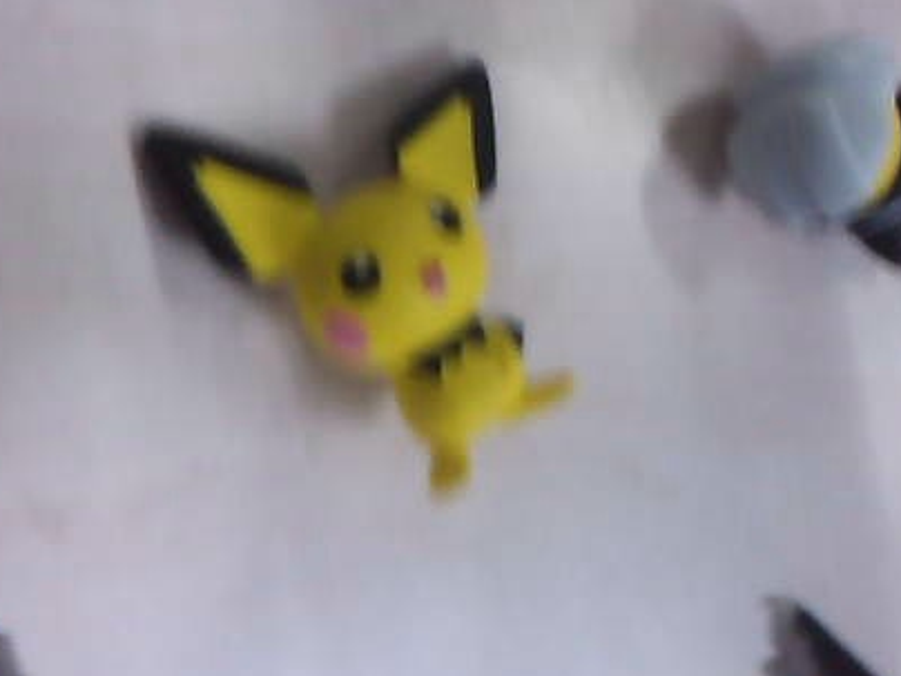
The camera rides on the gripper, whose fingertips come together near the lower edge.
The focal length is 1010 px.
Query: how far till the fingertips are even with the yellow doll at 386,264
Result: 7.4 cm
